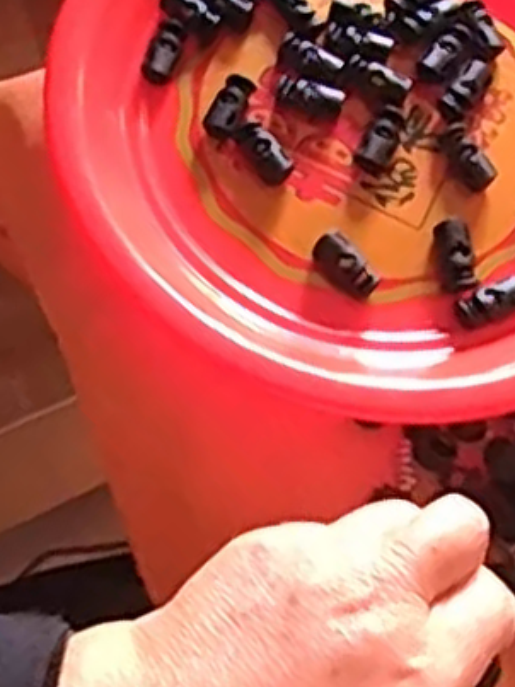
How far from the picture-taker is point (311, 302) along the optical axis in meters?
0.404

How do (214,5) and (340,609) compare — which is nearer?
(340,609)

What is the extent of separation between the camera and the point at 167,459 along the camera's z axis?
15.34 inches

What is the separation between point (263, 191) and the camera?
1.359ft

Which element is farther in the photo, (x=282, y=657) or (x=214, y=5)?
(x=214, y=5)

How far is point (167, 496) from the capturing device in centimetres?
39.4

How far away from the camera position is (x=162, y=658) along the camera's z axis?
1.019 feet

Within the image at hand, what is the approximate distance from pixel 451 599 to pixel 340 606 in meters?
0.037

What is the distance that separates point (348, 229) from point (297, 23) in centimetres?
9.8

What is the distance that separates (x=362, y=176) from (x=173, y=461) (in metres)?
0.133

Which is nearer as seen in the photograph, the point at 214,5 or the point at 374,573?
the point at 374,573

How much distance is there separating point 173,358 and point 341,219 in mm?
88

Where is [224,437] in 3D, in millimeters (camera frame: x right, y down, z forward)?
(-12, 33, 390)

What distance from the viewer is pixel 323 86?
42.1cm

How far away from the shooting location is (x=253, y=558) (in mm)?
327

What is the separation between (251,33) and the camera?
1.435 ft

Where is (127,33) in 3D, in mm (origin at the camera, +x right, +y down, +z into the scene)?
(-54, -128, 426)

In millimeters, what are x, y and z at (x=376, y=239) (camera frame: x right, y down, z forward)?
(46, -40, 411)

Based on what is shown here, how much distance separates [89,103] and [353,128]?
0.107 metres

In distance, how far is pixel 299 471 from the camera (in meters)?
0.399

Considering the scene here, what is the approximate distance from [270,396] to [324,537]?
0.068m
